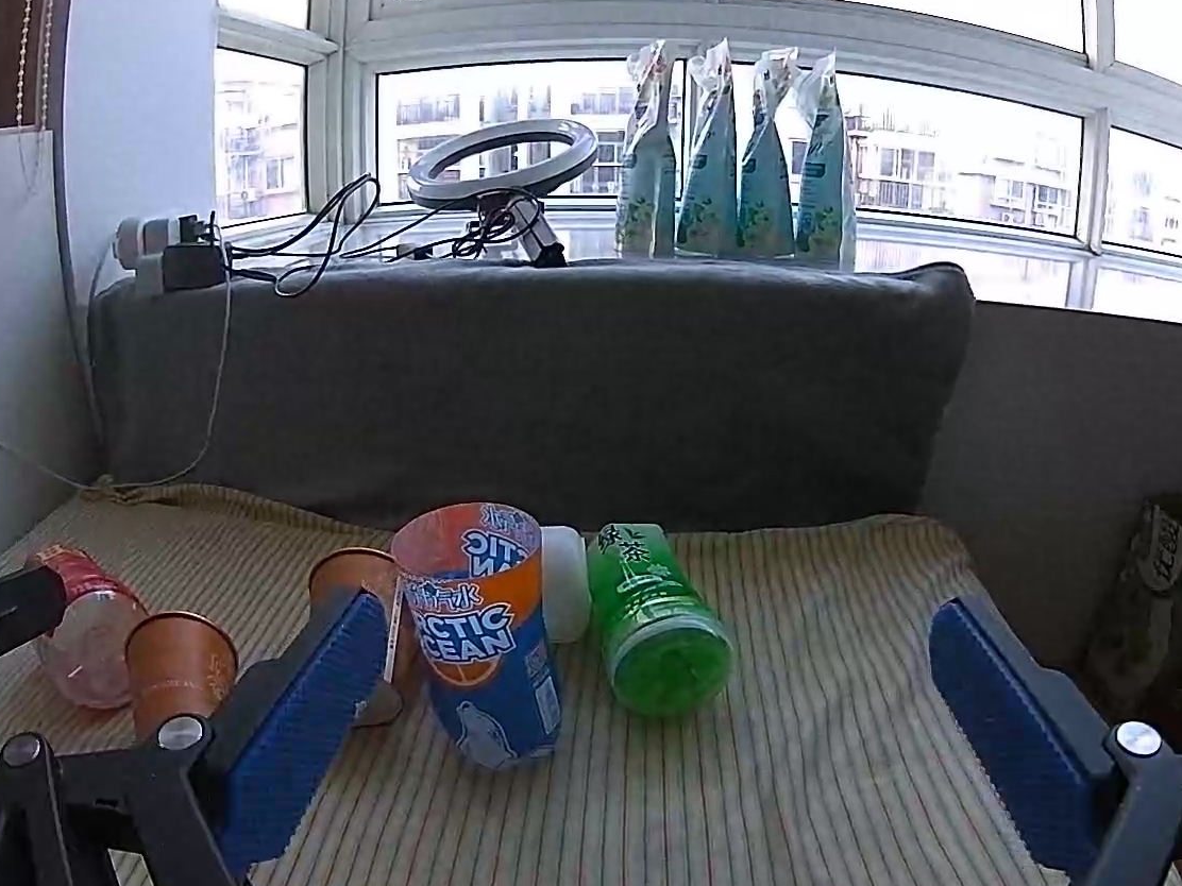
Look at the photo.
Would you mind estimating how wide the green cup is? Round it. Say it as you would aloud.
Six centimetres.
